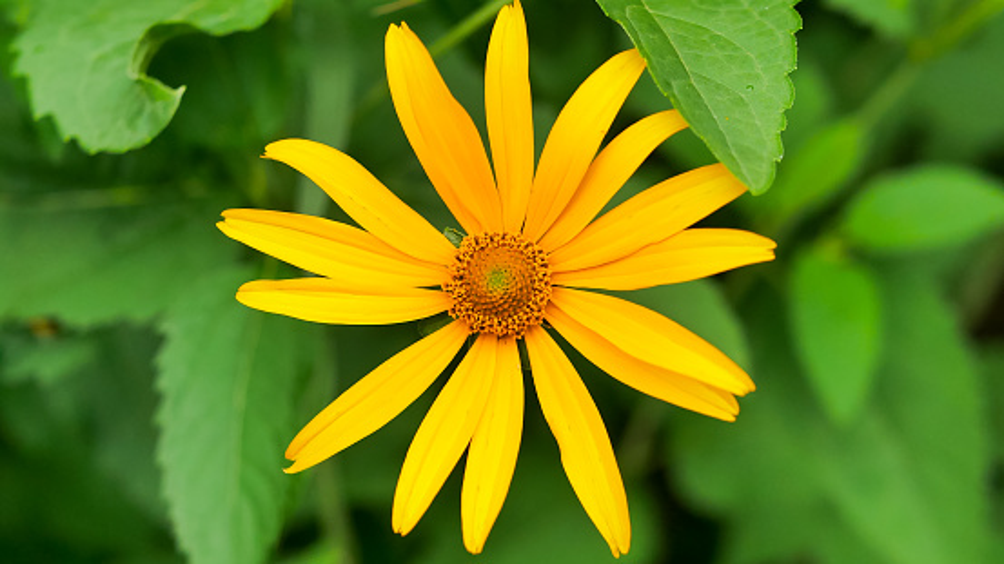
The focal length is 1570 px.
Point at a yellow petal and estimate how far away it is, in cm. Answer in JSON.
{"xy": [580, 439], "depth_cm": 18.2}
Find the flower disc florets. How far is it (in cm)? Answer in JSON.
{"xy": [500, 283], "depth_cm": 19.2}
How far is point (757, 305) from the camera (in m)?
0.255
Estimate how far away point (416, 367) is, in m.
0.185
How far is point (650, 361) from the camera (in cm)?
17.6
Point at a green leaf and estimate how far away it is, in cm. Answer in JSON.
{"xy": [836, 329], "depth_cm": 22.7}
